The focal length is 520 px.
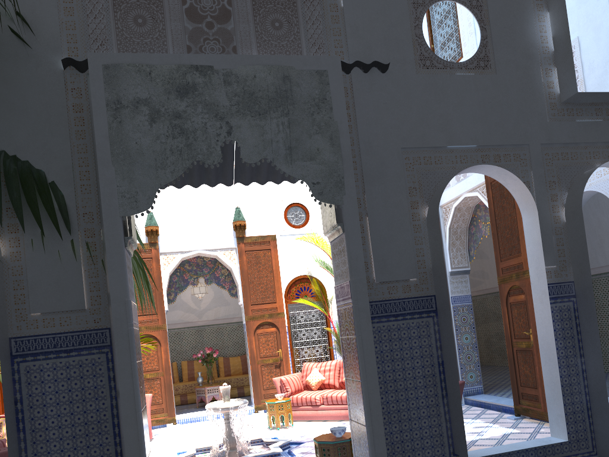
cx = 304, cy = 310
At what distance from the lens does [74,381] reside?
2.61 m

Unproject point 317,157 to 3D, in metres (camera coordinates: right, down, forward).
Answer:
(0.07, -0.78, 2.67)

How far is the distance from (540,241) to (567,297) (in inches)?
17.7

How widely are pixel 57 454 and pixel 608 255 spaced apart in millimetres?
6807

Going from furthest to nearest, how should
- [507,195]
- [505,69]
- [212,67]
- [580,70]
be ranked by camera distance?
[507,195]
[580,70]
[505,69]
[212,67]

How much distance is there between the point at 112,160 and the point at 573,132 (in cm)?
282

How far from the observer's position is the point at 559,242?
329 cm

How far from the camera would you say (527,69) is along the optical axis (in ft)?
10.9

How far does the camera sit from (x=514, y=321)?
498cm

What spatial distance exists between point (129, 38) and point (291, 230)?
496 cm

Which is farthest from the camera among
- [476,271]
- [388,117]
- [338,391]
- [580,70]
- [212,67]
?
[476,271]

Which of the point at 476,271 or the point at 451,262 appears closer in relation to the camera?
the point at 451,262

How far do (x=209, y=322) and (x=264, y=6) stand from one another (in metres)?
7.09

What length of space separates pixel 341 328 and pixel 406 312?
42 centimetres

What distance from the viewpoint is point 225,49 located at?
290 cm

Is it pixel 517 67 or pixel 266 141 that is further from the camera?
pixel 517 67

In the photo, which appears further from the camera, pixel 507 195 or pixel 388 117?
pixel 507 195

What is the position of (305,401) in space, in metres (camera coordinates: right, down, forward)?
(0.01, 1.09, 6.26)

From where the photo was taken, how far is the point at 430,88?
3.15 m

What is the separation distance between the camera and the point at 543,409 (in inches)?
182

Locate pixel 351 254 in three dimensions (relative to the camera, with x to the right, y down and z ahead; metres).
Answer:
(0.24, -0.29, 2.67)

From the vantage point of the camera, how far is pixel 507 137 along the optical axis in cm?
325

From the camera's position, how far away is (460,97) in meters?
3.19
